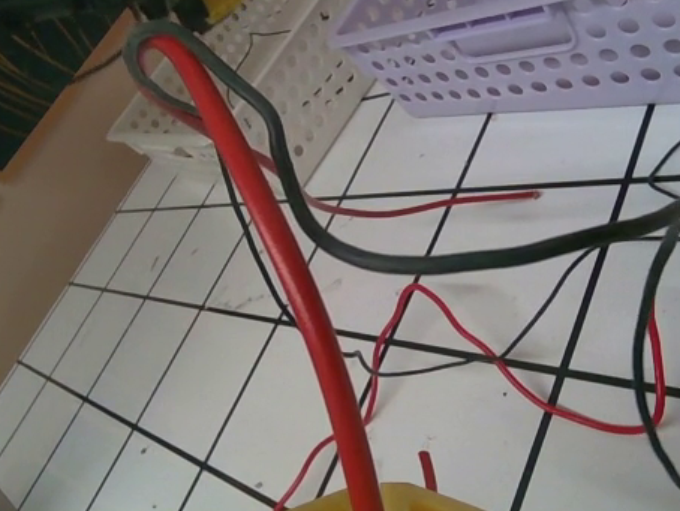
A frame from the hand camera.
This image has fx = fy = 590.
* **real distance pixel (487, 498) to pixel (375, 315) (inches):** 5.1
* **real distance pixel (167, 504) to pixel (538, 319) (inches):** 9.8
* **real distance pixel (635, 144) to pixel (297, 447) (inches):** 9.1
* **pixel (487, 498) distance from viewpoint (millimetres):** 229
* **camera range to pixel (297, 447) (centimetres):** 31.3
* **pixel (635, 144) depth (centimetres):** 28.3
